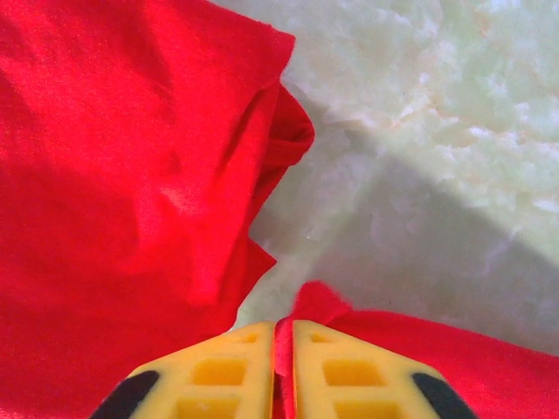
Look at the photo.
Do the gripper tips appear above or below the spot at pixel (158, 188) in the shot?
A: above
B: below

B

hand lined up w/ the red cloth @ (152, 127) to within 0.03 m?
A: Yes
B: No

B

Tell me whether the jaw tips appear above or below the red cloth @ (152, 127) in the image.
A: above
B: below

B

